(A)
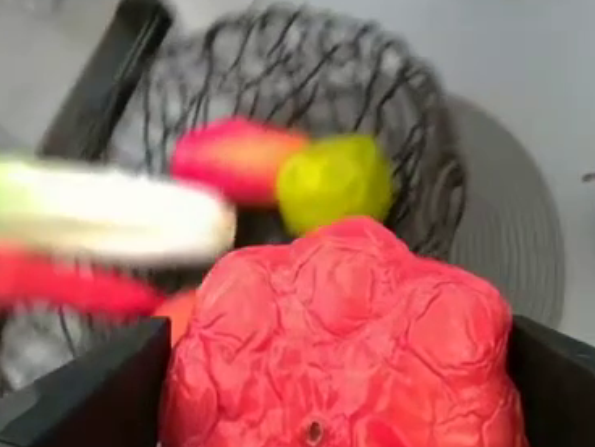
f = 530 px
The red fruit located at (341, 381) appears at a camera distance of 8.4 centimetres.
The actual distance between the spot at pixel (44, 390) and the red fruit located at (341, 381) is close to 4.4 centimetres.
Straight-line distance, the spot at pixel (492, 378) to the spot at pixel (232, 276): 5.0 centimetres.
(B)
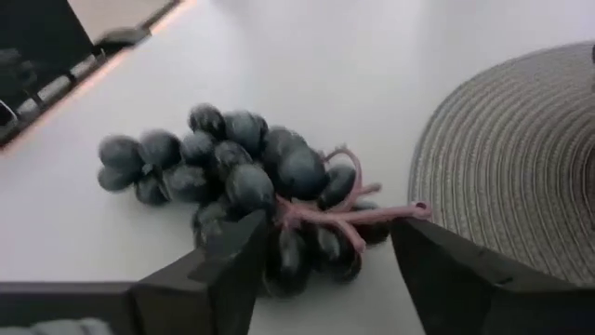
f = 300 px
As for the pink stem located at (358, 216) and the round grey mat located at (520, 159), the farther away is the round grey mat.
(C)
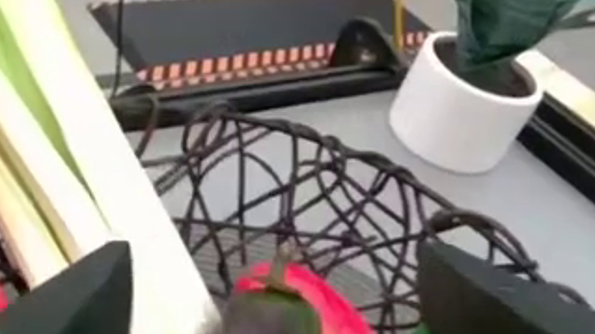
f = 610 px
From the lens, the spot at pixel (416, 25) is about 291.0 centimetres away.
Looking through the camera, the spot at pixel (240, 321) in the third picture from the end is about 9.2 centimetres away.
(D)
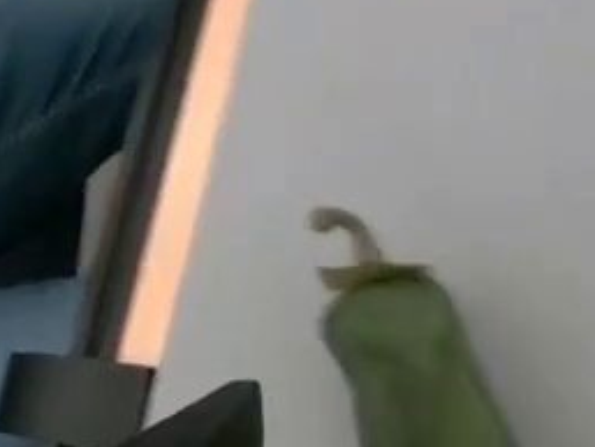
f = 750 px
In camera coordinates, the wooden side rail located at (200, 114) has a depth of 24.4 centimetres.
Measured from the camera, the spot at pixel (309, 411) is 19.3 centimetres away.
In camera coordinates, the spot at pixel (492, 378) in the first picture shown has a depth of 8.8 centimetres.
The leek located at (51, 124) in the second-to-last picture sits 21.9 centimetres from the camera.
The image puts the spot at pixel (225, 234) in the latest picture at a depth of 22.4 centimetres.
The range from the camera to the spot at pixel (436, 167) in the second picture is 16.1 centimetres.
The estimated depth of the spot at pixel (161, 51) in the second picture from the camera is 27.9 centimetres.
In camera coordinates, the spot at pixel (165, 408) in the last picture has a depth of 21.6 centimetres.
